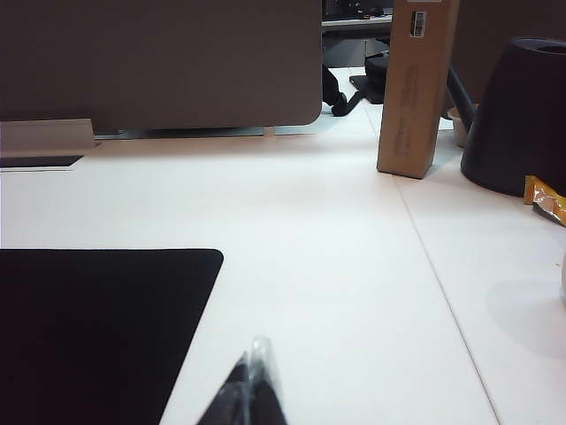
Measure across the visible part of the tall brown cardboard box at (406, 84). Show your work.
Physical size ≈ 7.3 cm
Edge pixels: (386, 82), (444, 89)
Apparent size = sqrt((444 - 386)^2 + (89 - 82)^2) = 58 px
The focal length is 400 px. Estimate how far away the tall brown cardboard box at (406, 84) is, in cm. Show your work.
Depth = focal length * physical size / apparent size = 400 * 7.3 / 58 = 50.3 cm
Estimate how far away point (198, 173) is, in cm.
62.0
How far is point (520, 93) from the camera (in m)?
0.469
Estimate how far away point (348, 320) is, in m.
0.326
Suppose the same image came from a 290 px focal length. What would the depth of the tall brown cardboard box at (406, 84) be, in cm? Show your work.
Depth = focal length * physical size / apparent size = 290 * 7.3 / 58 = 36.5 cm
